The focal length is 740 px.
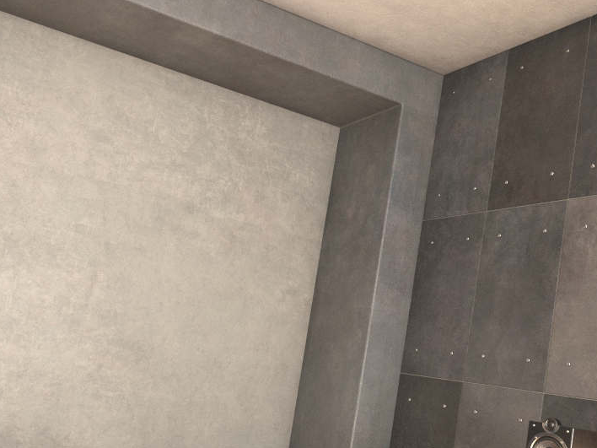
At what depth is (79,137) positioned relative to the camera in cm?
467

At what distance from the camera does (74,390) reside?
4.50 meters

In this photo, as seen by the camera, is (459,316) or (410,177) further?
(410,177)

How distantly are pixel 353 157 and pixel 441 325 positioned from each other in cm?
143

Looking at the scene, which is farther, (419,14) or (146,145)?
(146,145)

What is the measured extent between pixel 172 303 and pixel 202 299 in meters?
0.22

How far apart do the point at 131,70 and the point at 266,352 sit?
6.93 ft

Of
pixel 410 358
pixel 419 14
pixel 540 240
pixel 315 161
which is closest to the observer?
pixel 540 240

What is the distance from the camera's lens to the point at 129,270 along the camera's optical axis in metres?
4.75

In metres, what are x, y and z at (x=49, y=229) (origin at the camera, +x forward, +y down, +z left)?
(4.52, 0.03, 1.54)

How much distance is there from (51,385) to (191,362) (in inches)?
36.8

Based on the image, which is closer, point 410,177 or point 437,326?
point 437,326

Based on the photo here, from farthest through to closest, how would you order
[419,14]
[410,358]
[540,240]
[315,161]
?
[315,161] → [410,358] → [419,14] → [540,240]

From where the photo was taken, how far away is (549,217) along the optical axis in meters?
4.10

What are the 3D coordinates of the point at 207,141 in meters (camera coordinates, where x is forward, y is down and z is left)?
(5.12, -0.56, 0.62)

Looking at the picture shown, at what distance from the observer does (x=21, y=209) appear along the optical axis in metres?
4.44

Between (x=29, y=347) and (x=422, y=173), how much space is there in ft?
9.07

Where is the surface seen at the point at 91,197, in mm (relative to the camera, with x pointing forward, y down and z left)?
(4671, -172, 1312)

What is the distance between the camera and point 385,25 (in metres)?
4.66

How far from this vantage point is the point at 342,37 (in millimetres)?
4837

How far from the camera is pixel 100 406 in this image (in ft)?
15.0

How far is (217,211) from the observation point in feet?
16.7

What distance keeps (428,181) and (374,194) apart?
0.37 metres
